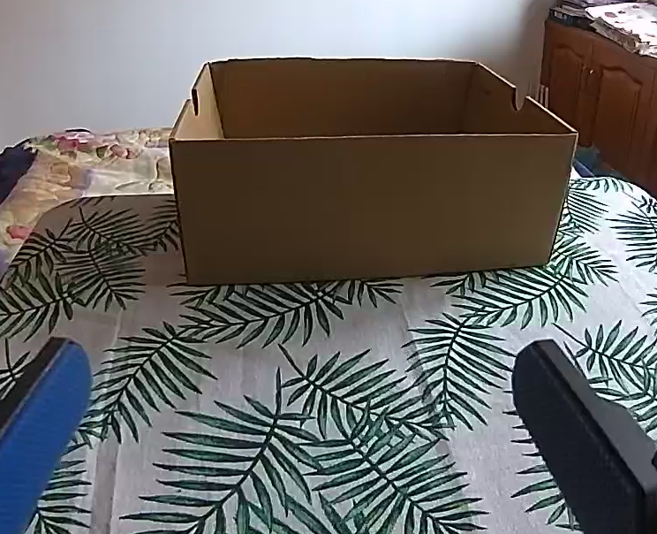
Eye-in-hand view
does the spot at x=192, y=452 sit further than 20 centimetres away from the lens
yes
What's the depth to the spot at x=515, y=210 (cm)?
Depth: 40.8 centimetres.
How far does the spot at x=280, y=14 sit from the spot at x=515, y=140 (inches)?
Best guess: 72.1 inches.
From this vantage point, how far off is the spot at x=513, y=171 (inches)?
Looks like 15.2 inches.
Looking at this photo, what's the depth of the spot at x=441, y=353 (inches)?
I'd say 14.2 inches.
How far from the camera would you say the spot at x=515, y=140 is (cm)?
Around 37.0 centimetres.
